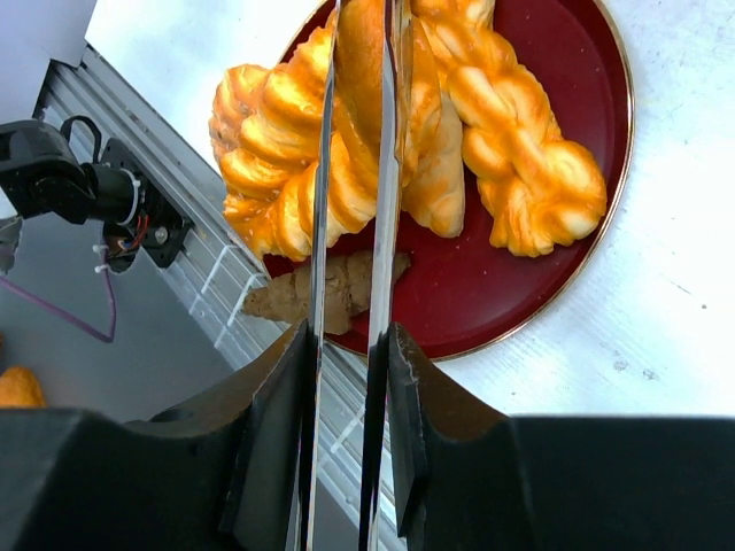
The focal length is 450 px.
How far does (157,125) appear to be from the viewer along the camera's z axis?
0.543m

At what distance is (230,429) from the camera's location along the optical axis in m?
0.063

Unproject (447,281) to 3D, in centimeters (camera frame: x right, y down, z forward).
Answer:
(5.8, 0.0, 32.7)

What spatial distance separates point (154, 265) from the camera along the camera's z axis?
1.727 ft

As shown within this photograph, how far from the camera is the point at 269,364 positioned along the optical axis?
10.5 cm

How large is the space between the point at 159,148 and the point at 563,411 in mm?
516

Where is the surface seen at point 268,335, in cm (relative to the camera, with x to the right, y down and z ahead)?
(-9.6, 5.1, 43.1)

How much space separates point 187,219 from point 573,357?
0.408 meters

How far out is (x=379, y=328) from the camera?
0.137 m

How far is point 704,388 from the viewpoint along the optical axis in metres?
0.248

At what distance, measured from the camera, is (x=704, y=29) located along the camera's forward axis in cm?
25.0

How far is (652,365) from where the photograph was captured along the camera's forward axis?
0.261 m

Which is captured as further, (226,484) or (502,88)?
(502,88)

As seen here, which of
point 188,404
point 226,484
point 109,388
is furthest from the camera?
point 109,388

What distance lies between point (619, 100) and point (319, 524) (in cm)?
39.3

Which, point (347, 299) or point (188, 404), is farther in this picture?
point (347, 299)

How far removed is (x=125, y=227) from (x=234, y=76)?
0.317m

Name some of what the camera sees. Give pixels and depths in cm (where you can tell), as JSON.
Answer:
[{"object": "dark red plate", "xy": [505, 287], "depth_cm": 30.4}, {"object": "brown croissant", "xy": [327, 293]}, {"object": "golden pastry", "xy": [358, 69], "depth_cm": 17.0}]
